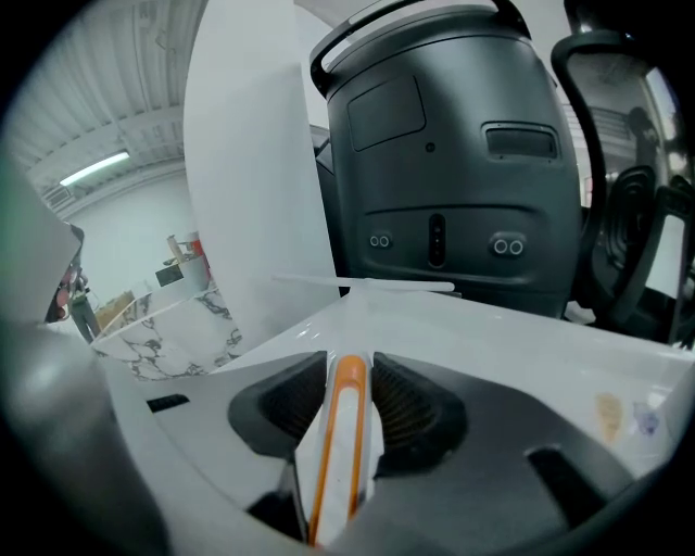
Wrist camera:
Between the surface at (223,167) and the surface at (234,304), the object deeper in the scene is the surface at (234,304).
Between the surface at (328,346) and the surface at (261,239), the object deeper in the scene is the surface at (261,239).
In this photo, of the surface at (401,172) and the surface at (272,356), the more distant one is the surface at (401,172).
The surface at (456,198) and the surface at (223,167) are 36.7 cm apart.
